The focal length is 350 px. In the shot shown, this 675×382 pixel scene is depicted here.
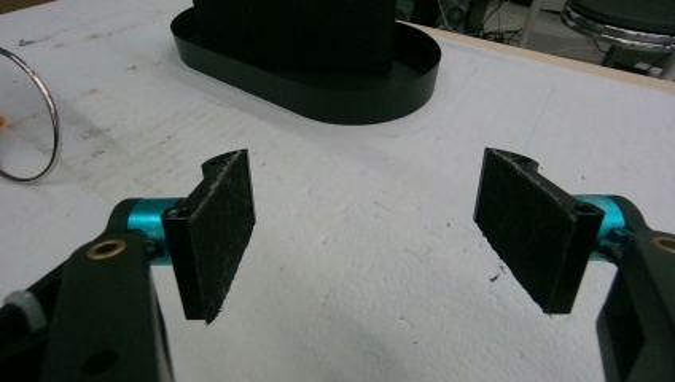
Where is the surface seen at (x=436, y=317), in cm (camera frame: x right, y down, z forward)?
(4.7, 6.0, 16.3)

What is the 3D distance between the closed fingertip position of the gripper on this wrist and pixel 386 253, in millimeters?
83

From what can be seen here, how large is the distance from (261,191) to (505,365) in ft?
0.53

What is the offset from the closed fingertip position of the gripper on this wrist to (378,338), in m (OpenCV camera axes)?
(0.010, 0.060, 0.044)

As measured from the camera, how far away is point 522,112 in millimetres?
286

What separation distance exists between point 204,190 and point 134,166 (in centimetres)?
19.5

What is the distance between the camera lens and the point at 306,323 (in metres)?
0.16

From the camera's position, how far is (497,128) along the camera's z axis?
271mm

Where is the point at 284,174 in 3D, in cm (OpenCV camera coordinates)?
(-3.6, -1.1, 23.6)

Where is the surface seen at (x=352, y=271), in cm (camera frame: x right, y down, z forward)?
(0.8, 4.2, 18.2)

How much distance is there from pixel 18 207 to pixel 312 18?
263mm

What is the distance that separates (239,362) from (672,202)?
266mm

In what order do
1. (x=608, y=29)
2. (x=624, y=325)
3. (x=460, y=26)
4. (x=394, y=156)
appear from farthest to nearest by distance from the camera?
(x=460, y=26) > (x=608, y=29) > (x=394, y=156) > (x=624, y=325)

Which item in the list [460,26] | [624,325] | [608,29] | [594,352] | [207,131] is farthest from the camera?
[460,26]

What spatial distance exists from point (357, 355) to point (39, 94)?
0.37 meters

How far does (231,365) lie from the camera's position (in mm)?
149

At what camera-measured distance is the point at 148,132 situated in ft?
0.90

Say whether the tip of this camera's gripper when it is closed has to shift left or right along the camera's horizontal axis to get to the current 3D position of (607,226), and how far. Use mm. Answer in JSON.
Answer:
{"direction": "right", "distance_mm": 54}

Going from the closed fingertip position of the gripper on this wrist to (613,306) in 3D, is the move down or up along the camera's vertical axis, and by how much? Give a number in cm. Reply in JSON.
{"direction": "down", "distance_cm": 1.7}

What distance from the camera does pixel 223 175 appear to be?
0.304 ft

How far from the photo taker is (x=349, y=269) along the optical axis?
0.18 metres

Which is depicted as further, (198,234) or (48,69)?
(48,69)

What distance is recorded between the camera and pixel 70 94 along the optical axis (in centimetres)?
31.9

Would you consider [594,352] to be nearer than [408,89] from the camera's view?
Yes

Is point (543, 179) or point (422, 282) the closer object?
point (543, 179)

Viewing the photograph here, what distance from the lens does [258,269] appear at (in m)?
0.18

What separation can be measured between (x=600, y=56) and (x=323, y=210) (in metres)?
2.15
